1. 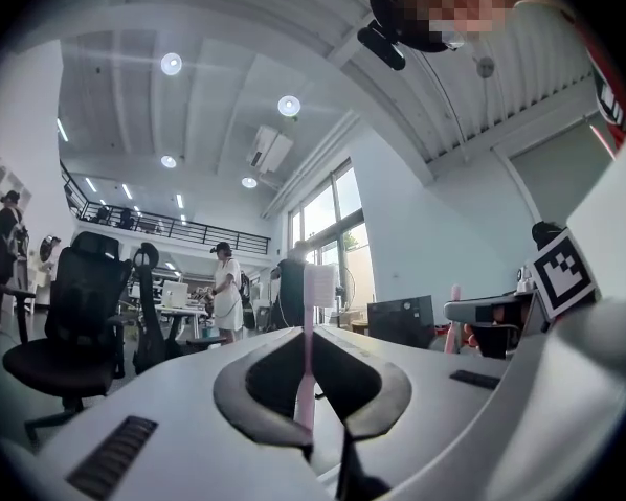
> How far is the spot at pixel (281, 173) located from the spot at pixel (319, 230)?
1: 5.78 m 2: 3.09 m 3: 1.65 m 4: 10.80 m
2
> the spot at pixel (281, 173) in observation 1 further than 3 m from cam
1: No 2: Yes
2
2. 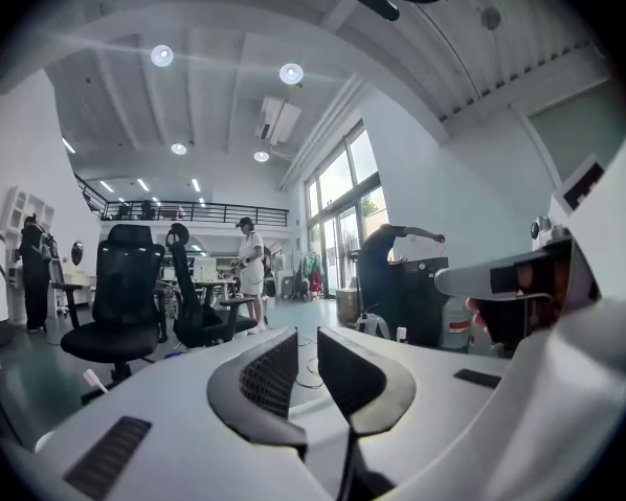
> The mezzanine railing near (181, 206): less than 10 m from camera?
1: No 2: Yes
2
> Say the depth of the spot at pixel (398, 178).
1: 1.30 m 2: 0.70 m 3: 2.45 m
3
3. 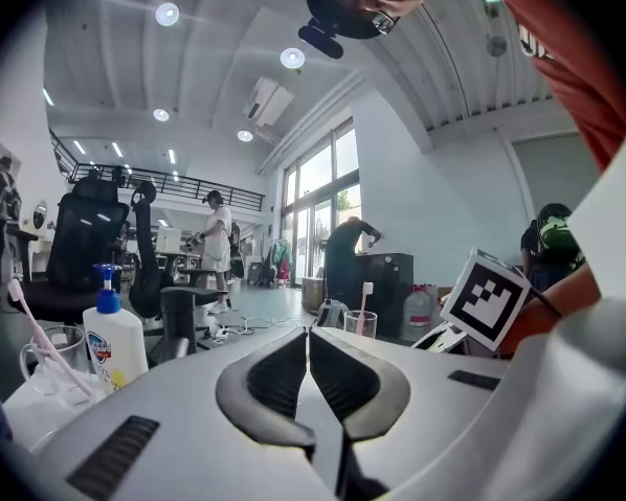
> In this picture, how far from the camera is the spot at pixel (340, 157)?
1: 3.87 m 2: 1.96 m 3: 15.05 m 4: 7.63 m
1
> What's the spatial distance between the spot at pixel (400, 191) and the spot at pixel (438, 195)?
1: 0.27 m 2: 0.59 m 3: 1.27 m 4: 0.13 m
2
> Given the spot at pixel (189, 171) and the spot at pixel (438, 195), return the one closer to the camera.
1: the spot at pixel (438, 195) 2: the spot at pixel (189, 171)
1
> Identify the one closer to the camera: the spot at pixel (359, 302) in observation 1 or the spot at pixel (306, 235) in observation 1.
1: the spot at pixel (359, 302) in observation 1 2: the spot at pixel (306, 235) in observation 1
1
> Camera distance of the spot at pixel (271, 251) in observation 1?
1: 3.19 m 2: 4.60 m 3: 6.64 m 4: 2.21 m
3
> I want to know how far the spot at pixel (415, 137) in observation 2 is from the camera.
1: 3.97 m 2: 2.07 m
2
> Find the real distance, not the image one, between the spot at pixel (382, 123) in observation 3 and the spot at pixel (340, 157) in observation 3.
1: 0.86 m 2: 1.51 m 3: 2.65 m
2
